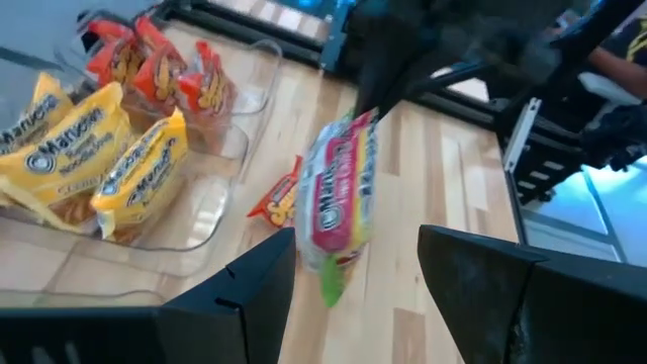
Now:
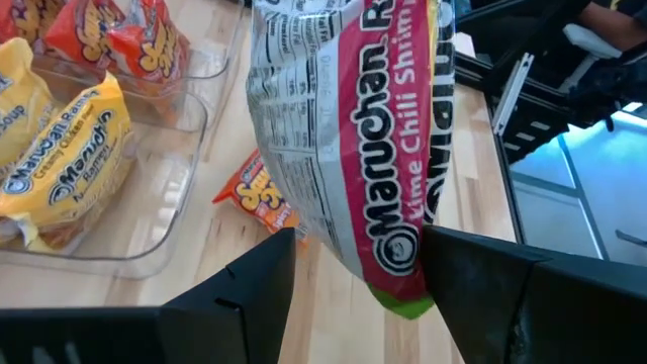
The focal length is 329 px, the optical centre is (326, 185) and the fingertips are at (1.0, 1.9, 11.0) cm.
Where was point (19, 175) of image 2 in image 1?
[111, 181]
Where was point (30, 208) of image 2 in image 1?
[115, 207]
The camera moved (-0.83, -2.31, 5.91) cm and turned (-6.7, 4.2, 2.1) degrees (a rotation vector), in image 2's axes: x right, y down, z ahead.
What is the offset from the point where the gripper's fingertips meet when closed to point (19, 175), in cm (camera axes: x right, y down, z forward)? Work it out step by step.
In image 1: (111, 181)
Lens distortion: small
Without the rotation = (111, 181) rotated by (6.7, -4.2, -2.1) degrees = (72, 150)
Shift in x = 72 − 19 = 53 px
Pixels from centre = 72 − 326 = -254 px
Depth = (focal length × move right − pixels from centre × move ahead) ÷ shift = (329 × (-0.83) − (-254) × 5.91) ÷ 53 = (-273.07 − (-1501.14)) ÷ 53 = 1228.07 ÷ 53 = 23.2 cm
Right of the camera ≈ -22.0 cm
Down from the camera ≈ -0.7 cm
Offset = (right, down, depth) − fingertips = (-22.0, -0.7, 23.2) − (1.0, 1.9, 11.0) = (-23.0, -2.6, 12.2) cm
Would closing now pinch that exact spot? no
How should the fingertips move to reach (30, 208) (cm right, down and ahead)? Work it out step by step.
In image 1: (115, 207)
Lens distortion: small
Without the rotation = (115, 207) rotated by (6.7, -4.2, -2.1) degrees = (80, 177)
Shift in x = 80 − 30 = 50 px
Pixels from centre = 80 − 326 = -246 px
Depth = (focal length × move right − pixels from centre × move ahead) ÷ shift = (329 × (-0.83) − (-246) × 5.91) ÷ 50 = (-273.07 − (-1453.86)) ÷ 50 = 1180.79 ÷ 50 = 23.6 cm
Right of the camera ≈ -21.5 cm
Down from the camera ≈ 1.7 cm
Offset = (right, down, depth) − fingertips = (-21.5, 1.7, 23.6) − (1.0, 1.9, 11.0) = (-22.5, -0.2, 12.6) cm
Would closing now pinch that exact spot? no
